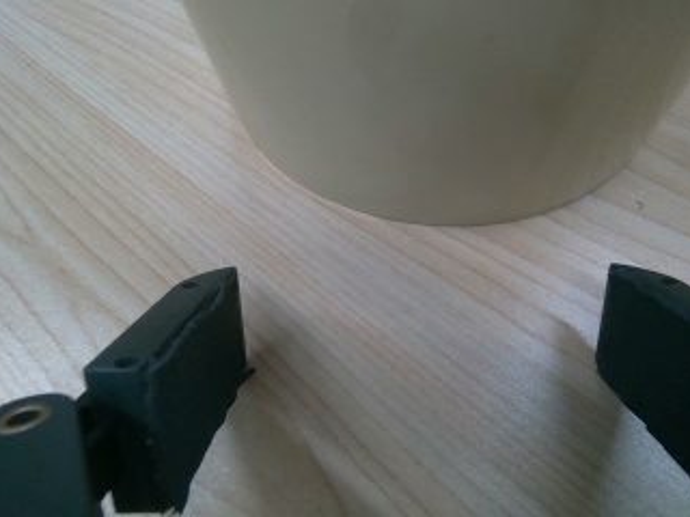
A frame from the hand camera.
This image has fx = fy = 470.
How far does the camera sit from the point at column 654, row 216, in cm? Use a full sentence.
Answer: The point at column 654, row 216 sits 11.5 cm from the camera.
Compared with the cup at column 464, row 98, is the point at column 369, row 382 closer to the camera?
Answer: nope
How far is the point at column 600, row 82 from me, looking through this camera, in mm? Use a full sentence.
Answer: The z-distance from the camera to the point at column 600, row 82 is 78 mm.
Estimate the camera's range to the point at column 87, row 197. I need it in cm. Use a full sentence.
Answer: Relative to the camera, the point at column 87, row 197 sits at a depth of 13.0 cm.
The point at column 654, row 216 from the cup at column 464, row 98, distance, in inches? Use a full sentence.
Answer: The direct distance between the point at column 654, row 216 and the cup at column 464, row 98 works out to 2.8 in.
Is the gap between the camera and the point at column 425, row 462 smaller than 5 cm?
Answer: nope
